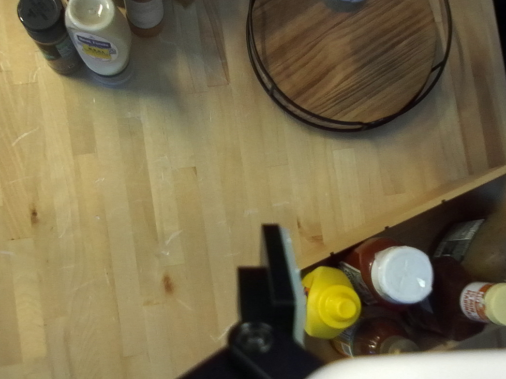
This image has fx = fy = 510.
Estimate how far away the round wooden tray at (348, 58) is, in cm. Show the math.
Real size ~ 24.4 cm
Edges: (249, 57), (447, 57)
Size in pixels = 447 - 249 = 198 px
Distance = focal length * real size / size in pixels = 510 * 24.4 / 198 = 62.8 cm
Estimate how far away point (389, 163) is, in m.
0.627
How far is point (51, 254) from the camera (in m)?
0.586
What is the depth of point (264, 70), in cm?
58.3
